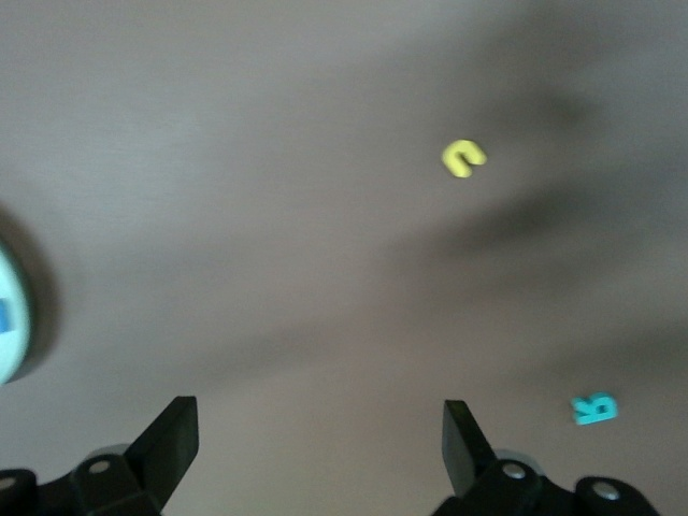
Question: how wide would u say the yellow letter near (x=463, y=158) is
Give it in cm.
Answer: 2.8cm

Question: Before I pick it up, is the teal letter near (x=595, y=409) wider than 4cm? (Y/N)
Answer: N

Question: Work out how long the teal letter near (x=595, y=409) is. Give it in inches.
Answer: 1.5in

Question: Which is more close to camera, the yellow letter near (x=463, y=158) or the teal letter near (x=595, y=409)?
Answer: the yellow letter

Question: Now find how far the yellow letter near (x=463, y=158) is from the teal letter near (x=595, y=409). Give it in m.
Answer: 0.260m

